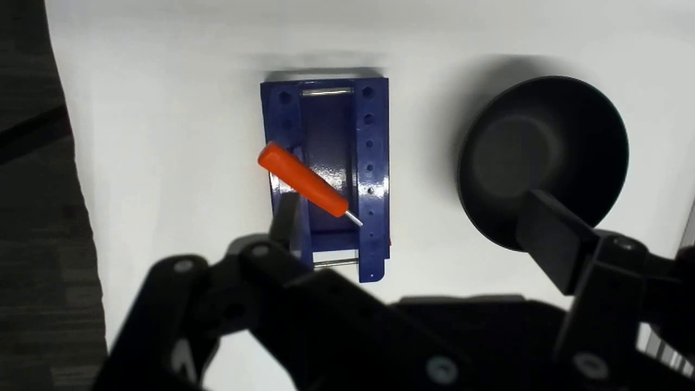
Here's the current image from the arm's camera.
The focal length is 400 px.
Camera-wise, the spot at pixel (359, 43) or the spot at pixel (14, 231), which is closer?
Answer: The spot at pixel (359, 43).
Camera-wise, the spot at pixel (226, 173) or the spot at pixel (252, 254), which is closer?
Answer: The spot at pixel (252, 254).
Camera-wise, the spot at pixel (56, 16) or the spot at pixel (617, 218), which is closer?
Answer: The spot at pixel (56, 16).
